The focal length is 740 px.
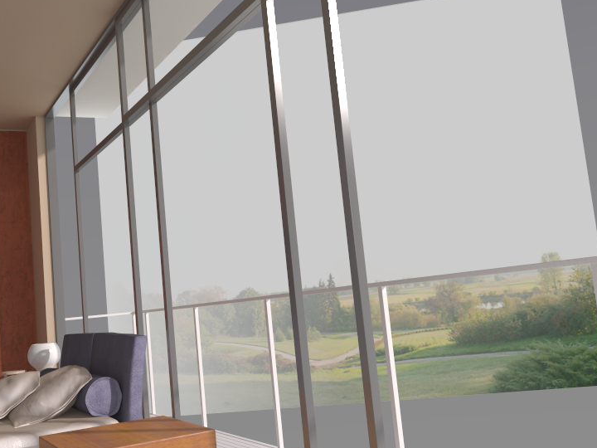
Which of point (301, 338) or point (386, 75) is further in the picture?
point (386, 75)

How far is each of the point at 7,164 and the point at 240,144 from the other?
17.1m

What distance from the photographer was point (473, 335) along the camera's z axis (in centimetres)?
2287

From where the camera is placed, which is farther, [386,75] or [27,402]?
[386,75]

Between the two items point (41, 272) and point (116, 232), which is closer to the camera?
point (41, 272)

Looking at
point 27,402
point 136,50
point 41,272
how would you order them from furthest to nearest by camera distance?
point 41,272, point 136,50, point 27,402

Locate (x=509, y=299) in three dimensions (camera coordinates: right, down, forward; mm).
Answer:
(6471, 2296, 22768)

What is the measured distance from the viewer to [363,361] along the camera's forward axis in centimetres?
269

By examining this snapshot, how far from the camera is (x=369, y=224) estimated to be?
23.7 meters

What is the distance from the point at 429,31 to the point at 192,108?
8.32 m

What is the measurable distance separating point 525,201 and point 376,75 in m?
6.24

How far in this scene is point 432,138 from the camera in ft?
77.4

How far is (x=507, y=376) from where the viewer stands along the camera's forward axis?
22.6 metres

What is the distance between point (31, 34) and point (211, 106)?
19.9 metres

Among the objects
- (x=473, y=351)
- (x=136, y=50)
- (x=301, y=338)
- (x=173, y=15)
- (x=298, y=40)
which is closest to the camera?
(x=301, y=338)

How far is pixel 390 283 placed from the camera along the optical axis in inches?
147

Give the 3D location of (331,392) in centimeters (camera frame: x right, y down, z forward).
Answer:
(104, 532, 2351)

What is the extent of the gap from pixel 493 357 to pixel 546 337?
166 centimetres

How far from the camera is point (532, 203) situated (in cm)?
2287

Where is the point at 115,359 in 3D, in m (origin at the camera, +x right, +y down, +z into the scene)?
(-0.95, 0.70, 3.83)

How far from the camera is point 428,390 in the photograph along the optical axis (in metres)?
23.0

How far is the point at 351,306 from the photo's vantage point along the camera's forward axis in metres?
23.6

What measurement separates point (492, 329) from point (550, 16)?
395 inches
